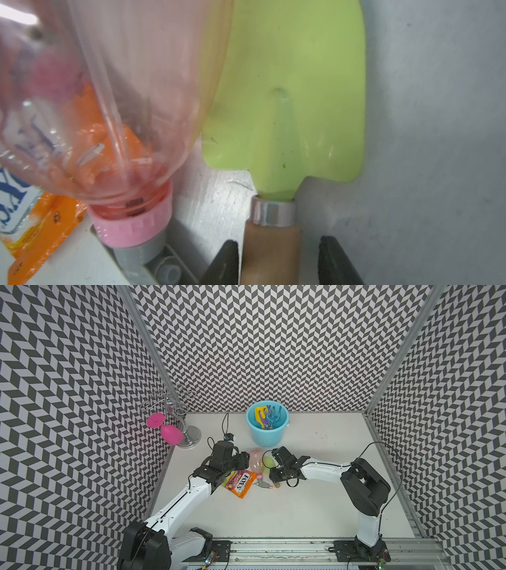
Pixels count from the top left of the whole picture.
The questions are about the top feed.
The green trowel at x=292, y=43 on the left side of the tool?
no

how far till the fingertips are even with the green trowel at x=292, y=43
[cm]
3.1

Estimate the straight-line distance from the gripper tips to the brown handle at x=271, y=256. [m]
0.010

